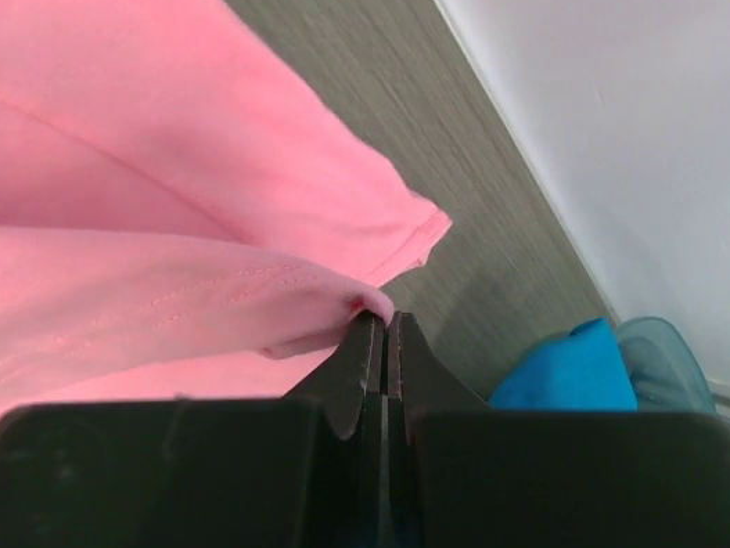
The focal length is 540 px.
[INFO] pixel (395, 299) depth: 31.6 cm
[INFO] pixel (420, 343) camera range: 11.4 cm
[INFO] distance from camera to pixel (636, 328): 32.3 cm
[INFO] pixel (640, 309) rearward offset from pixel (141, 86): 22.8 cm
